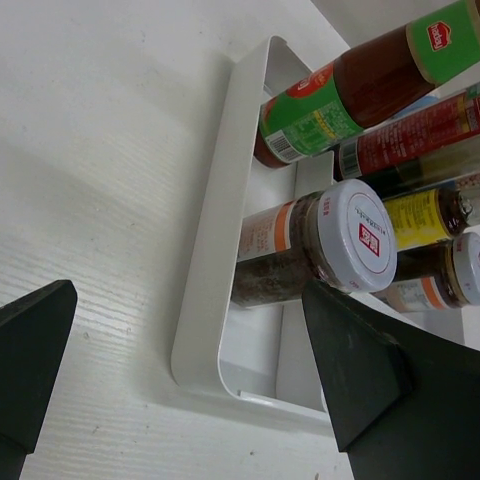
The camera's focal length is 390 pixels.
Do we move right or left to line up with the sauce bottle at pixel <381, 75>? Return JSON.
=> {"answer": "right"}
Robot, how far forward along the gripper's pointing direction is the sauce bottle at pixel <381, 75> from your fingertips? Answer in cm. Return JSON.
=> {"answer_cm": 14.5}
